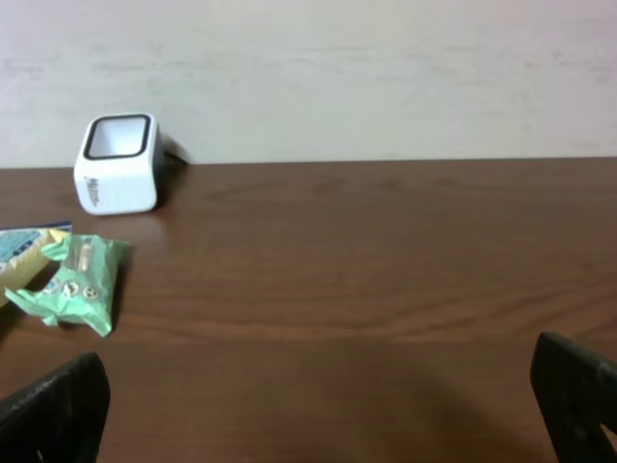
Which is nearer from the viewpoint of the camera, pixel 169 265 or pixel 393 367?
pixel 393 367

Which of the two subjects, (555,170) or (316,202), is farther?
(555,170)

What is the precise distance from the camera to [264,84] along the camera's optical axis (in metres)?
0.559

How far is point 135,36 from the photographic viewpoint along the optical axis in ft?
1.736

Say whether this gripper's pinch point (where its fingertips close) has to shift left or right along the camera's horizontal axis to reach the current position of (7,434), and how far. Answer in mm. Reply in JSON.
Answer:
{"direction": "left", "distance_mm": 46}

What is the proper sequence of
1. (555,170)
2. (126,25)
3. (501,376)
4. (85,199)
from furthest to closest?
(555,170)
(126,25)
(85,199)
(501,376)

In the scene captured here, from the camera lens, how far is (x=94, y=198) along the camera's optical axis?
0.477 metres

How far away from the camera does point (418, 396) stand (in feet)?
0.896

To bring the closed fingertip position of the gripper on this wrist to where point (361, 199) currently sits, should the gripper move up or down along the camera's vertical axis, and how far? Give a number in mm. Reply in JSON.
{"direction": "up", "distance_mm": 73}

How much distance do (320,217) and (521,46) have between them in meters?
0.347

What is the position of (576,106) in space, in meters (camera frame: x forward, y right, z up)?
(0.570, 0.370, 0.173)

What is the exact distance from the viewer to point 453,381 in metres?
0.283

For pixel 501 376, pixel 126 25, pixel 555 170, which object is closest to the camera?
pixel 501 376

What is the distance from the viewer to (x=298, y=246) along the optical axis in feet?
1.398

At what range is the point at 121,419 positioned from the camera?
26.5 centimetres

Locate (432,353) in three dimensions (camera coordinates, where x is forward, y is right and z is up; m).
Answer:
(0.304, 0.091, -0.089)

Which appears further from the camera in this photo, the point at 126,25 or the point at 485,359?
the point at 126,25

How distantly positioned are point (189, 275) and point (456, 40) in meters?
0.437

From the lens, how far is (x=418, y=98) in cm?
56.6

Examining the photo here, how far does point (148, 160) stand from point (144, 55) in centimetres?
16.6

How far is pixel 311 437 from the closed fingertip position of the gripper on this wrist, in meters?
0.181

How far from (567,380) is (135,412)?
26.6cm

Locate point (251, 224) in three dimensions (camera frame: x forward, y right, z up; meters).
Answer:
(0.467, -0.064, 0.008)

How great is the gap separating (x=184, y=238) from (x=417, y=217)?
10.10 inches

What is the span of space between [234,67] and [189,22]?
2.95 inches

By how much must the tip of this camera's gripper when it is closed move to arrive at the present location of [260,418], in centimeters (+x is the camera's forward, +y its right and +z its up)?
(16.9, -3.0, -8.4)

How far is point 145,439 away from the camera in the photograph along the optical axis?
25.3 cm
